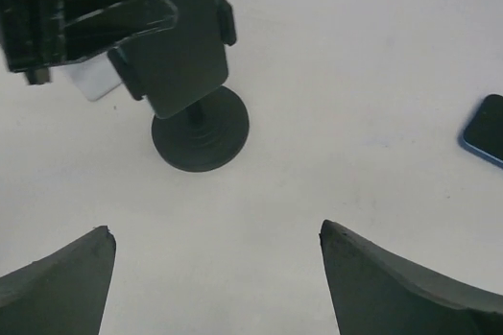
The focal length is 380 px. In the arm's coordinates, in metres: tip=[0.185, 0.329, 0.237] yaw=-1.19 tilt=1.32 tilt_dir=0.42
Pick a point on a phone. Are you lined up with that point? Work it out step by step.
Phone: at (495, 132)
Where the gripper would land if lowered straight down: (256, 306)
Offset right in the image ~ 0.248 m
Offset up in the image ~ 0.159 m
Image right, in the arm's axes = (cos(yaw), sin(yaw)) = (cos(-1.19), sin(-1.19)) = (0.372, -0.928)
Image up, in the arm's axes = (-sin(yaw), cos(yaw)) = (0.928, 0.372)
Move = offset right * image right + offset up * image up = 0.248 * (0.372, -0.928) + 0.159 * (0.928, 0.372) = (0.240, -0.171) m
New position = tip + move = (0.185, 0.329) + (0.240, -0.171) = (0.425, 0.158) m
Distance to move = sqrt(0.240**2 + (-0.171)**2) = 0.295 m
Lined up (within 0.02 m)? 0.295 >= 0.02, so no
